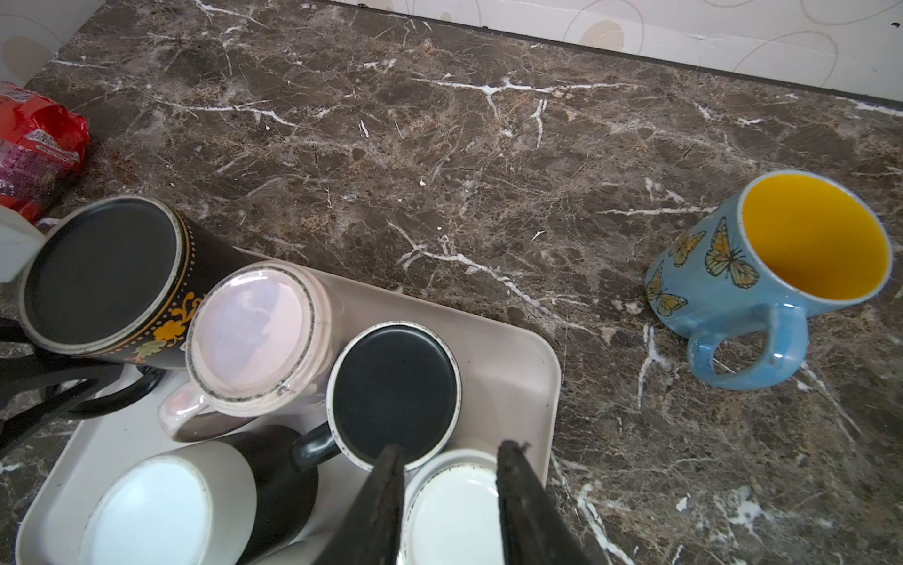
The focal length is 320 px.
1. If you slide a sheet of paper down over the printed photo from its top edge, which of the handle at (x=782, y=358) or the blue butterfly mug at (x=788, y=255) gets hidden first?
the blue butterfly mug
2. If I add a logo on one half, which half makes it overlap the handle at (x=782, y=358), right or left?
right
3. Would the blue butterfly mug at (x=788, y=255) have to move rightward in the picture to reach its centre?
no
